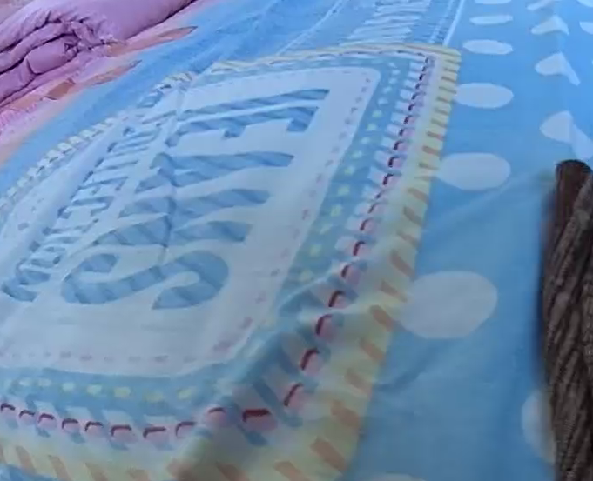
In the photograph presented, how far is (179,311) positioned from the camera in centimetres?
18.3

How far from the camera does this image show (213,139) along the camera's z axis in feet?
0.954

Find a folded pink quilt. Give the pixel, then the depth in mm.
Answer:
(66,23), 678 mm

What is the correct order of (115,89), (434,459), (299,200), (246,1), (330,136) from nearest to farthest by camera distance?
(434,459)
(299,200)
(330,136)
(115,89)
(246,1)

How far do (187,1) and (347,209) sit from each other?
0.839 meters

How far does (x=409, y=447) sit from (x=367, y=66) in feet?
0.828

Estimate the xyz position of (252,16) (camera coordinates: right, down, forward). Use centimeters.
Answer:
(-5.6, -24.5, 54.7)

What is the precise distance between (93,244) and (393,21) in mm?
283

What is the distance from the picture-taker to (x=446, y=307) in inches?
5.83

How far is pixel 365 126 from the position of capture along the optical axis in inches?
9.88

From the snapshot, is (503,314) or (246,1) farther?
(246,1)

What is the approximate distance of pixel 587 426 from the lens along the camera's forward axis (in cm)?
10.1

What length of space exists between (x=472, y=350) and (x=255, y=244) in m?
0.095

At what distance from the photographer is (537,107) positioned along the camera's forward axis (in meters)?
0.232

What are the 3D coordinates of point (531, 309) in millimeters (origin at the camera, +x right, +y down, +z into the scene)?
(66, 18, 139)

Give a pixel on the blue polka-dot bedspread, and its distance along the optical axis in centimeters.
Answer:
(378,319), 15.1 centimeters

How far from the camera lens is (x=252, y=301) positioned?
174 mm

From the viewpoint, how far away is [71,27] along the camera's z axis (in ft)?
2.236

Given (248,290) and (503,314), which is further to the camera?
(248,290)
